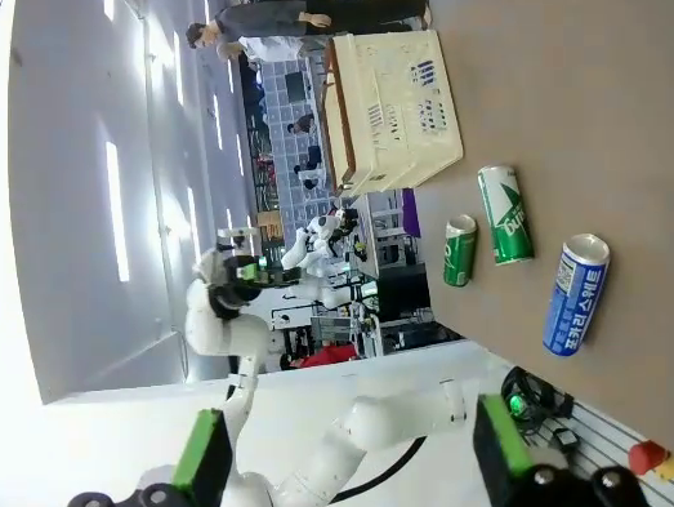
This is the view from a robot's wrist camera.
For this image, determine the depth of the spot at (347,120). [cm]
The camera is 77.2 centimetres from the spot at (347,120).
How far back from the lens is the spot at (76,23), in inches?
I'd estimate 97.9 inches.
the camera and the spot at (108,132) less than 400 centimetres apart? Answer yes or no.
Yes
